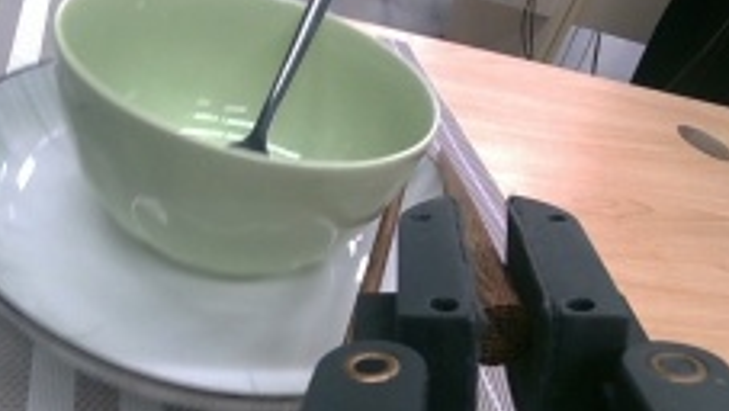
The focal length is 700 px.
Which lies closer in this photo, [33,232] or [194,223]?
[194,223]

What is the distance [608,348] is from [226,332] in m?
0.16

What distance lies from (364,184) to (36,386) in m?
0.10

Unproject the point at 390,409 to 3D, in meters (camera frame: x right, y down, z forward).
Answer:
(0.002, 0.019, 0.064)

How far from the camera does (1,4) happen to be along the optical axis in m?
0.35

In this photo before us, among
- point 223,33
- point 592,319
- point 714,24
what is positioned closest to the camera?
point 592,319

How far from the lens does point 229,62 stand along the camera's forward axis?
0.27 meters

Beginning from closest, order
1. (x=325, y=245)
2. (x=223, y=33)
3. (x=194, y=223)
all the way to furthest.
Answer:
(x=194, y=223)
(x=325, y=245)
(x=223, y=33)

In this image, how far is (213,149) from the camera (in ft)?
0.57

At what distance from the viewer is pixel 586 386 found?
0.08m

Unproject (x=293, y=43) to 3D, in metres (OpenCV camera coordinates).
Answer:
(-0.026, -0.060, 0.264)

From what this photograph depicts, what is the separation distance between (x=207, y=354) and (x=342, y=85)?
0.12 m

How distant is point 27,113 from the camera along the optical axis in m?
0.25

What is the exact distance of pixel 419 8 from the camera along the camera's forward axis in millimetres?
2458

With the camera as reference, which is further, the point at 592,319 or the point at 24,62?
the point at 24,62

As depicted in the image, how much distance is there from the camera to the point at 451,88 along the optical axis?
45.2 centimetres

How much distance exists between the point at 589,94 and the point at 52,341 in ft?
1.49

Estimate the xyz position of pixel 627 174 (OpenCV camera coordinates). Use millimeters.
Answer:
(168, -19, 435)

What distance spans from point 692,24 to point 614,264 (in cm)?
138.8

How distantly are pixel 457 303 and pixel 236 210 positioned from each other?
12.1cm

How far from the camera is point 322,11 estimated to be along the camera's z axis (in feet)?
0.88

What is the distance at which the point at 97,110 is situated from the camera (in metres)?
0.18

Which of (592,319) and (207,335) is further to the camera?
(207,335)
